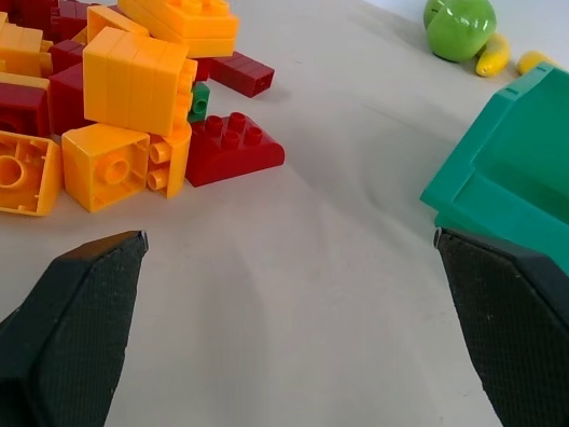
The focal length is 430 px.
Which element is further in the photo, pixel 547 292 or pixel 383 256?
pixel 383 256

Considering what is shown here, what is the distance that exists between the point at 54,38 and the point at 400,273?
243 millimetres

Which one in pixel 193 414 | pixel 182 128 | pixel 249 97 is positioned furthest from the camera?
pixel 249 97

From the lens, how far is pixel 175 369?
5.59 inches

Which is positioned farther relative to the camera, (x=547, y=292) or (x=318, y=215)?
(x=318, y=215)

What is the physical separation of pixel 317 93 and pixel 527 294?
29.9cm

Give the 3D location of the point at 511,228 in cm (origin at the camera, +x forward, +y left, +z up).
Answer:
(19.5, -10.3, -0.7)

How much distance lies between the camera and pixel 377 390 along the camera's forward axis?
0.520 ft

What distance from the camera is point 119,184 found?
18.6cm

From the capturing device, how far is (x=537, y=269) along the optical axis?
0.072 metres

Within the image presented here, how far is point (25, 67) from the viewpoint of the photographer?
21.2 centimetres

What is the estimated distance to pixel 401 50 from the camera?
52.7cm

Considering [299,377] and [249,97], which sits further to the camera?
[249,97]

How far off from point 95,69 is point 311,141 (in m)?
0.151

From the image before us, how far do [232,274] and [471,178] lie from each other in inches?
4.73

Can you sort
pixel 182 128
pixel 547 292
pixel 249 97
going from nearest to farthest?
pixel 547 292 → pixel 182 128 → pixel 249 97

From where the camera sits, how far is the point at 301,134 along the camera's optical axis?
0.286m

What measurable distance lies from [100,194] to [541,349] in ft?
0.551

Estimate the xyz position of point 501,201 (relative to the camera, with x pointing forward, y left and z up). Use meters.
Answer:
(0.197, -0.100, 0.006)

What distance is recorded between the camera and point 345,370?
161mm

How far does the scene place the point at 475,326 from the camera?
85 millimetres

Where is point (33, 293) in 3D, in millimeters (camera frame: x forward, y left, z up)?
(65, 39, -13)

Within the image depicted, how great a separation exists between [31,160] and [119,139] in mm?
35
